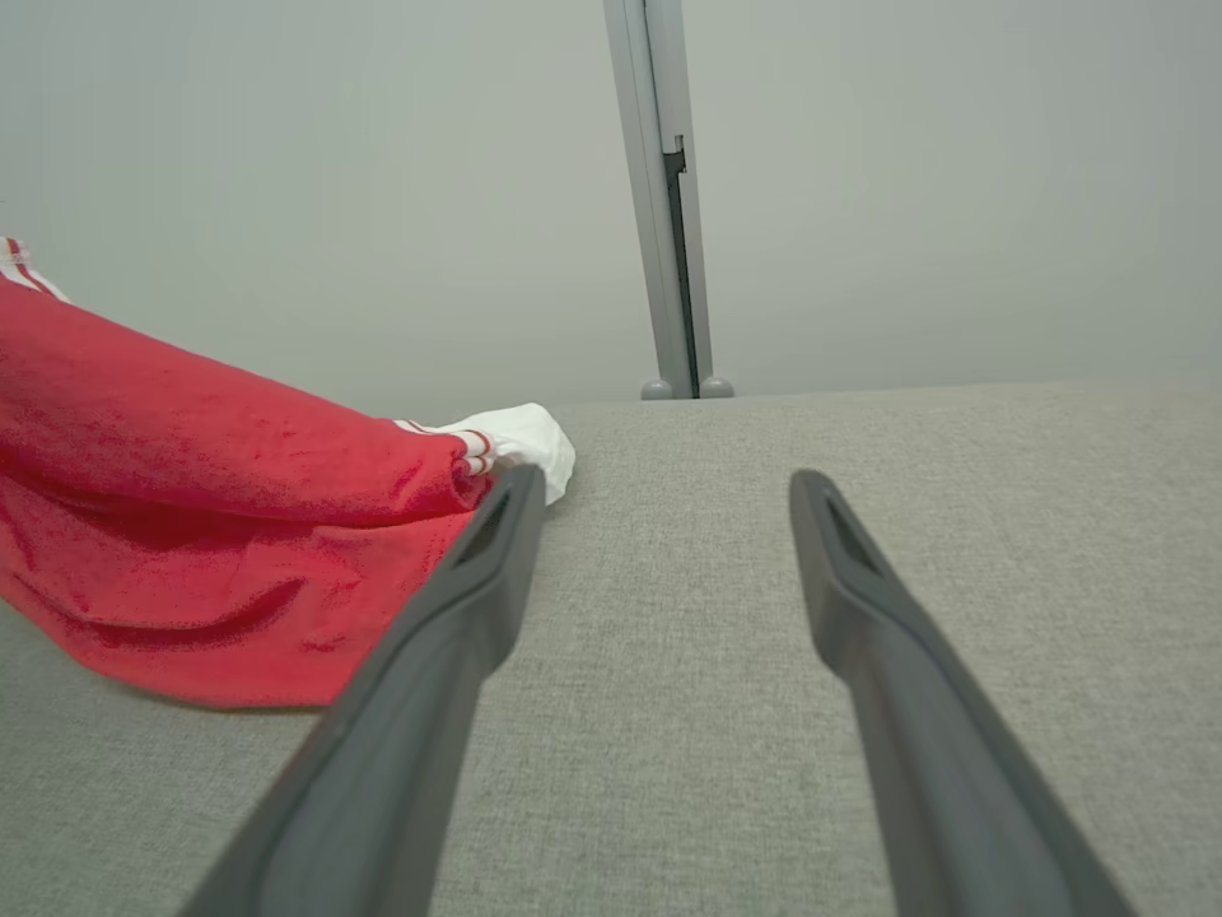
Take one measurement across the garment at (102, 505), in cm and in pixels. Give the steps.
True size ~ 12.8 cm
Endpoints: (48, 633), (170, 346)
Apparent size = sqrt((170 - 48)**2 + (633 - 346)**2) = 312 px
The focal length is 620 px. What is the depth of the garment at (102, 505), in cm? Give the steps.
Distance = focal length * true size / apparent size = 620 * 12.8 / 312 = 25.4 cm
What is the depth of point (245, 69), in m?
0.60
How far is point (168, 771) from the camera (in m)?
0.21
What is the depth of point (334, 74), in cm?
59.7
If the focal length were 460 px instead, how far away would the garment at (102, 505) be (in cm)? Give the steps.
Distance = focal length * true size / apparent size = 460 * 12.8 / 312 = 18.9 cm
